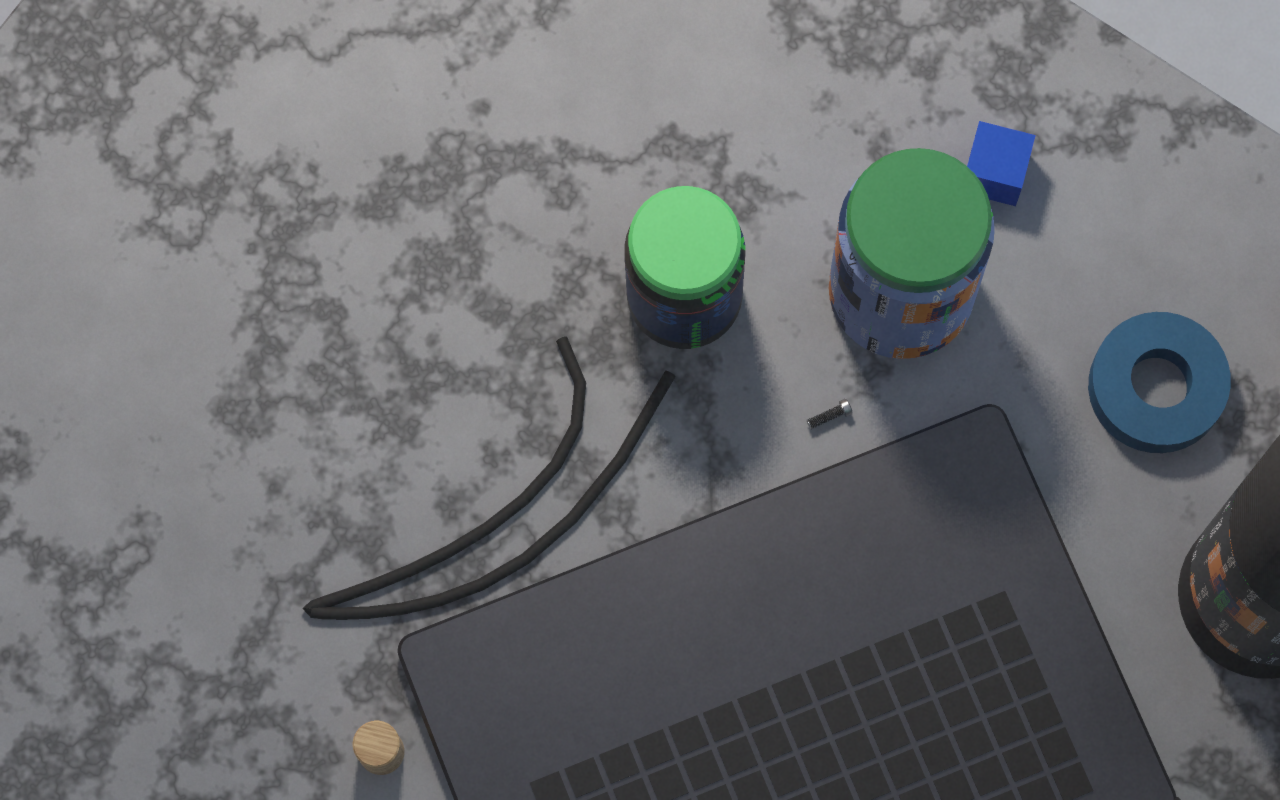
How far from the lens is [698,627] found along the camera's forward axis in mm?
1585

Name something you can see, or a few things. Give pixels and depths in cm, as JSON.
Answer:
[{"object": "bolt", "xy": [831, 414], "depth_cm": 161.7}]

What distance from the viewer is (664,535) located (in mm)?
1597

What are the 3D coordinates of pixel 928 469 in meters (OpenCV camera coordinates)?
(0.150, 0.036, 1.604)

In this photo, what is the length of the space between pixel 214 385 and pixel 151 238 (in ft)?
0.29

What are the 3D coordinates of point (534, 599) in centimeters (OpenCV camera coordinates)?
(-5.4, 10.3, 158.9)

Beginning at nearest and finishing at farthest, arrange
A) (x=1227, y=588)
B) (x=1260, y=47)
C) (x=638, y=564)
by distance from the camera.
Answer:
(x=1227, y=588)
(x=638, y=564)
(x=1260, y=47)

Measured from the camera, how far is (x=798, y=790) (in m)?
1.56

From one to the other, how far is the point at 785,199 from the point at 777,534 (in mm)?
186

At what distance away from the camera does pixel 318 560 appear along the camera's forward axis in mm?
1608

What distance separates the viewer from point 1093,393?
1611 mm

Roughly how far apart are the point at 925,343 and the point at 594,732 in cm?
26.4

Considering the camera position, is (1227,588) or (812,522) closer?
(1227,588)

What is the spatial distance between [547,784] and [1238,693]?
358mm

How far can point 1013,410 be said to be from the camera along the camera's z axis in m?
1.62

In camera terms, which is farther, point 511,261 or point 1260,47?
point 1260,47

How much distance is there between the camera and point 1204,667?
5.211 ft

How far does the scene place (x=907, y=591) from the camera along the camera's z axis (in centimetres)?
158.8
